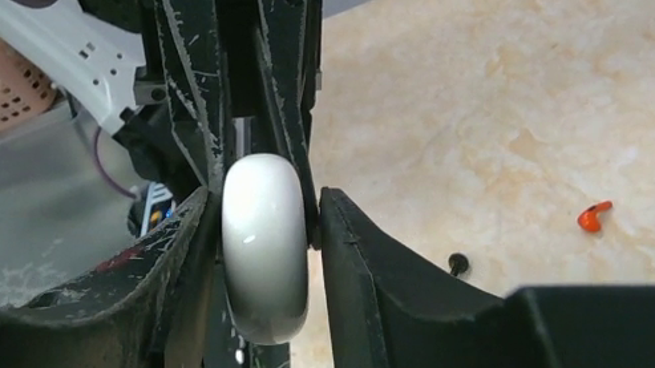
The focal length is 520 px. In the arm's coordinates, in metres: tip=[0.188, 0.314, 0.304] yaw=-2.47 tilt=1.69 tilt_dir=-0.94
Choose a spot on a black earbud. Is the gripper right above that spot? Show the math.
Black earbud: at (459, 263)
Where the gripper would land: (271, 197)
Offset right in the image ≈ 0.049 m
Offset up in the image ≈ 0.134 m (as if seen from straight overhead; perspective puts the point's pixel below the landing spot)
Image right, in the arm's axes = (cos(yaw), sin(yaw)) = (cos(-2.47), sin(-2.47)) = (-0.783, -0.622)
Image up, in the arm's axes = (-sin(yaw), cos(yaw)) = (0.622, -0.783)
Move = offset right * image right + offset up * image up = 0.049 * (-0.783, -0.622) + 0.134 * (0.622, -0.783) = (0.045, -0.135) m
Goal = tip + move = (0.188, 0.314) + (0.045, -0.135) = (0.233, 0.179) m
Distance to move = sqrt(0.045^2 + (-0.135)^2) = 0.142 m
Lined up (within 0.02 m)? 0.142 >= 0.02, so no
